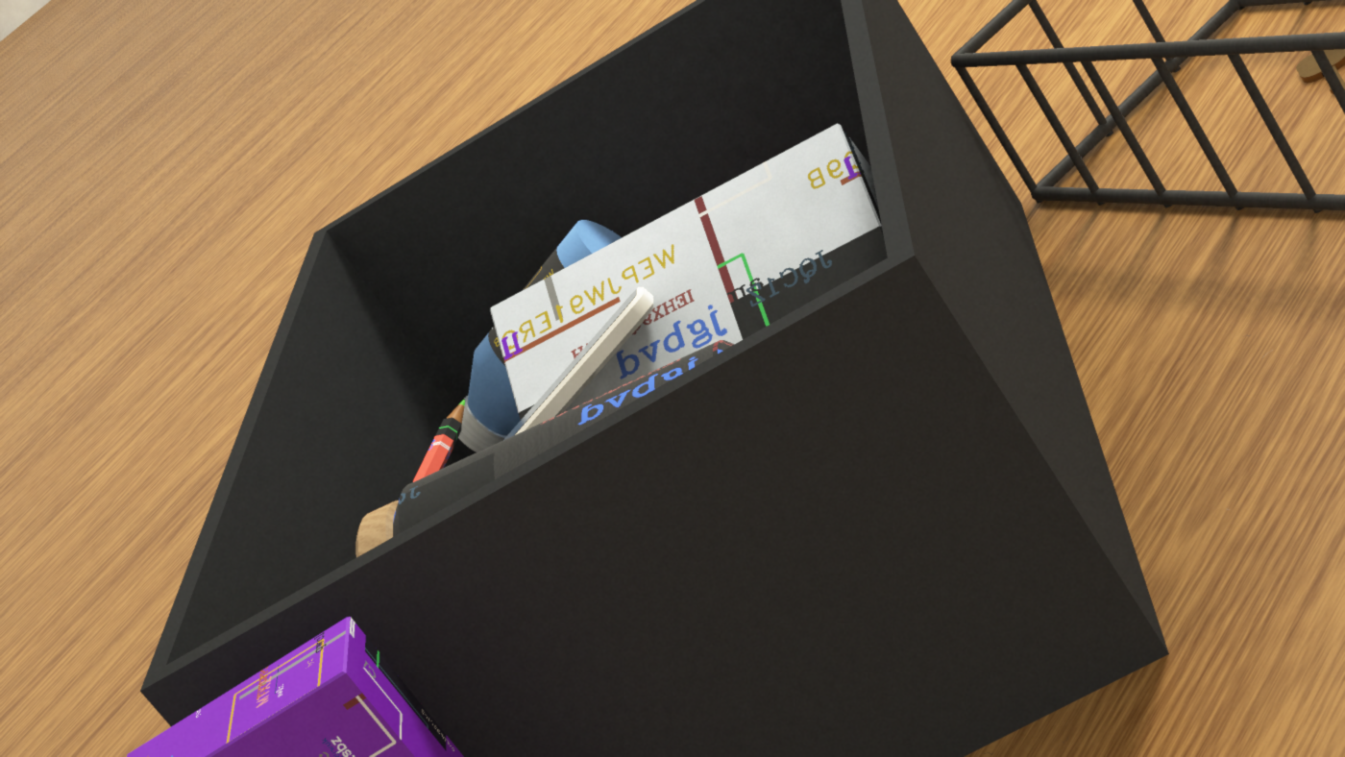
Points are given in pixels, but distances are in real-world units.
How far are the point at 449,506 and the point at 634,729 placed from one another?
0.102 m

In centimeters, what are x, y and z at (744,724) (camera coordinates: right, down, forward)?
(2.4, 11.7, 79.6)

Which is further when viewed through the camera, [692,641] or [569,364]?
[569,364]

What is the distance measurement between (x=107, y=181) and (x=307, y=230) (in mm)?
737

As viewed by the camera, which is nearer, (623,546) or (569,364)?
(623,546)

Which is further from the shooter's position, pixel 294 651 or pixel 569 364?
pixel 569 364

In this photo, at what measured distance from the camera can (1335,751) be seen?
2.288ft

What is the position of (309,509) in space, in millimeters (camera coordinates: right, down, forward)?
(-149, 54, 964)

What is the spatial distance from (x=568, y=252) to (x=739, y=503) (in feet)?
1.139

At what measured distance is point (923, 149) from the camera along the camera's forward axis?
0.885 metres

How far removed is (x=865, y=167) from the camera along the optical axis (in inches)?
37.37

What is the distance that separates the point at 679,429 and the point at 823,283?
0.591 feet

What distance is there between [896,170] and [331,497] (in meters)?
0.323

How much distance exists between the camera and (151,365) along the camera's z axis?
1818 mm

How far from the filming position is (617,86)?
43.62 inches

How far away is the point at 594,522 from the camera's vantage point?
762 mm

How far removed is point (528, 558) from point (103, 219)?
1712 mm

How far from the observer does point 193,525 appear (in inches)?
57.29

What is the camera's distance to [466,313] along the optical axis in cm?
116.1

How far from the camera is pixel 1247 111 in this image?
3.545 feet

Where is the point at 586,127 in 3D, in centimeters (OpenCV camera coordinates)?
(-4.1, -11.9, 111.7)
